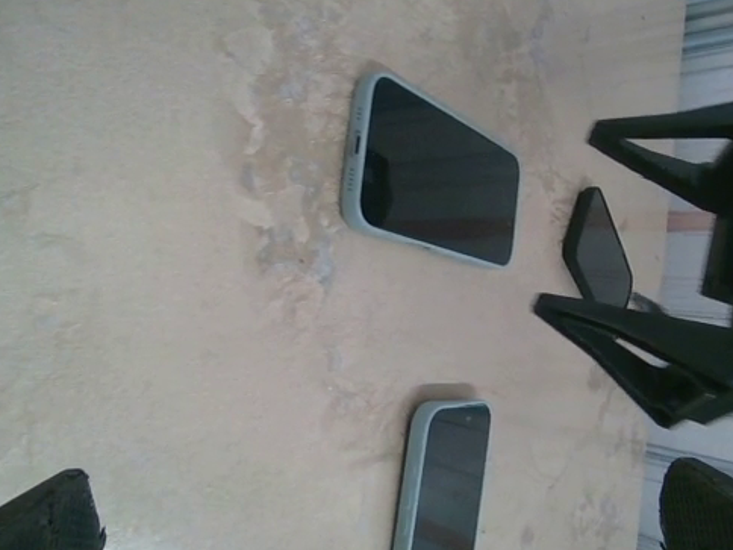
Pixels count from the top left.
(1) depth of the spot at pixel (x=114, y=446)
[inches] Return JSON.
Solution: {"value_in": 7.5}
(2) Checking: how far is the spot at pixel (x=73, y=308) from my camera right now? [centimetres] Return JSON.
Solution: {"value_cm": 17.8}
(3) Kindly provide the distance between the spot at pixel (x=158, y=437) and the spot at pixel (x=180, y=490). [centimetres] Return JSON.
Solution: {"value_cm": 2.3}
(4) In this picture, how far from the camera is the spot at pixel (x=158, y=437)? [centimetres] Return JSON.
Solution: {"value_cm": 20.2}
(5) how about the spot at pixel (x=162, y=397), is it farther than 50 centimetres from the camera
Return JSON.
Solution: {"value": false}
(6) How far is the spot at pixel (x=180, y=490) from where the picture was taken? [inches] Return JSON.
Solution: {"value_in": 8.2}
